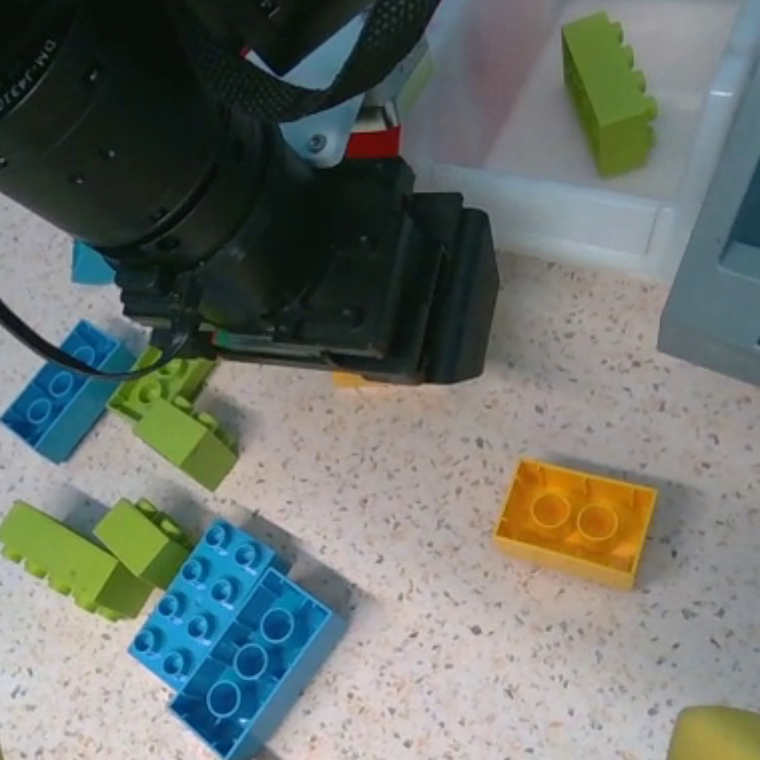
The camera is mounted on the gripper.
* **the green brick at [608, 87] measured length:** 7.0 cm.
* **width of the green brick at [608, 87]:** 3.1 cm.
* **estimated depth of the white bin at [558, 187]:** 29.5 cm.
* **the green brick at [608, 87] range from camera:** 32.2 cm.
